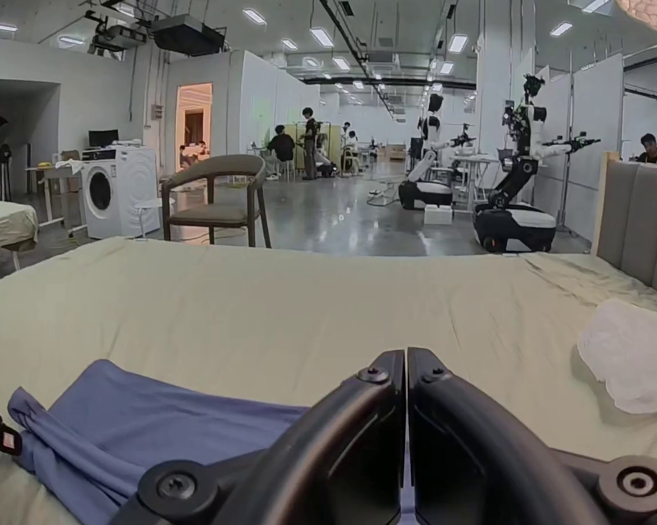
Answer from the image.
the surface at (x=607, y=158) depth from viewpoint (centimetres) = 76
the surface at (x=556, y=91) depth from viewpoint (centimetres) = 269
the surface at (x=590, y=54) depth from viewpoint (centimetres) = 544
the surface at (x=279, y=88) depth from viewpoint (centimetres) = 728
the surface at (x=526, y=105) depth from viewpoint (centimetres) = 198
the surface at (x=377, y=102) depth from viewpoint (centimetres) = 710
